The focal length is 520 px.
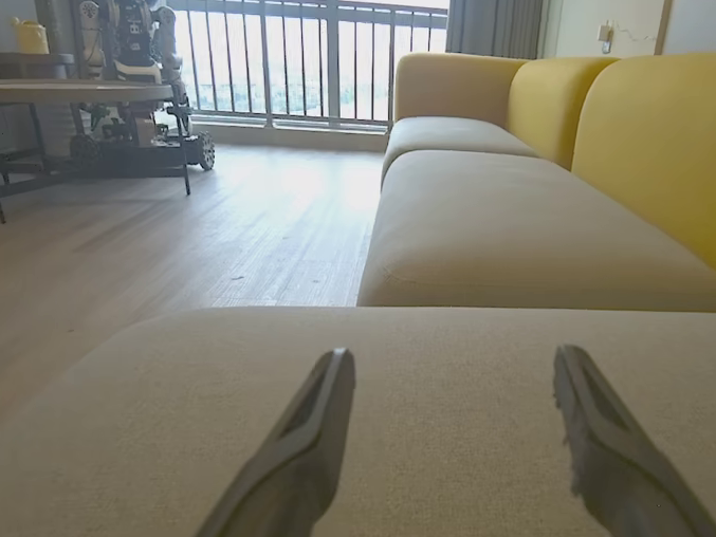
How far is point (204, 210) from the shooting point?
7.425 feet

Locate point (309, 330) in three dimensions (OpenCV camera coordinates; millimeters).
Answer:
(-45, 58, 500)

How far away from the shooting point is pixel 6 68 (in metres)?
2.616

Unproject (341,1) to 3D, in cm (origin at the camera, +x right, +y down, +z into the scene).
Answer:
(-10.8, -180.5, 355.6)

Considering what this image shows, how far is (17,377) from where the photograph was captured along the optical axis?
1189mm

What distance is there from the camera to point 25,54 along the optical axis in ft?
9.233

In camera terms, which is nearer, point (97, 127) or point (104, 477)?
point (104, 477)

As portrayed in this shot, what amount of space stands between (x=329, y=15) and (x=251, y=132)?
3.171ft

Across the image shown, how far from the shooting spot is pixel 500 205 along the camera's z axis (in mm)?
971

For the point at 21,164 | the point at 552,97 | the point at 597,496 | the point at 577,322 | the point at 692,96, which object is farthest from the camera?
the point at 21,164

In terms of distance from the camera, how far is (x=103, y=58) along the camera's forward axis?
2776mm

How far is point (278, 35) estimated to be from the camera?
3708mm

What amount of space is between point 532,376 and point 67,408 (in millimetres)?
355

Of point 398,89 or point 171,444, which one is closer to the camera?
point 171,444

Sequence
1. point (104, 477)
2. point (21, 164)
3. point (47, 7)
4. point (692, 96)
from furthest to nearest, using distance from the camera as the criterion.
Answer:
point (47, 7) > point (21, 164) > point (692, 96) > point (104, 477)

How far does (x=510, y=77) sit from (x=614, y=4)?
62.4cm

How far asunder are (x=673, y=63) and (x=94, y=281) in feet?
5.366

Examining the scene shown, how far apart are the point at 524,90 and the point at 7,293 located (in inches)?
78.21

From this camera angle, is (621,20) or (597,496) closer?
(597,496)

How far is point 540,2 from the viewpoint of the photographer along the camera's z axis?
307.1 centimetres

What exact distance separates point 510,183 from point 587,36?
160.8 cm

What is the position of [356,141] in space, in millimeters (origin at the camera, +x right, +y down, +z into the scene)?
(0, -873, 3587)

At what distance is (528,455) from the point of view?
0.314 meters
